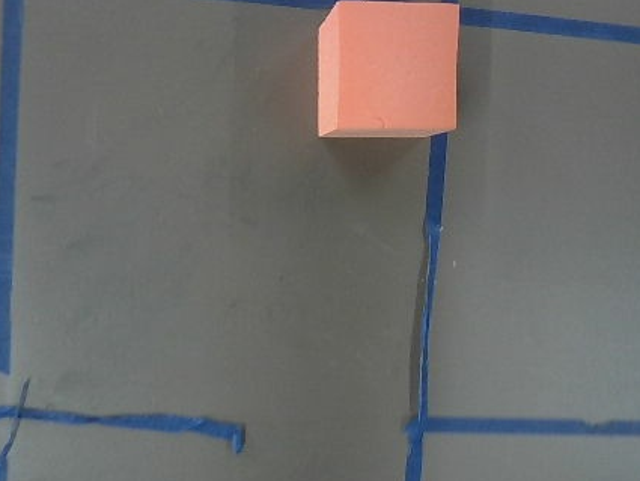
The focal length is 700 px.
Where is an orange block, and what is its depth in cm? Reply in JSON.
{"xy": [386, 53], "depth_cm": 33.9}
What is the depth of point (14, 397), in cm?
38.5
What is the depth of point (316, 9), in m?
0.389
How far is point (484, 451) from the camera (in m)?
0.426
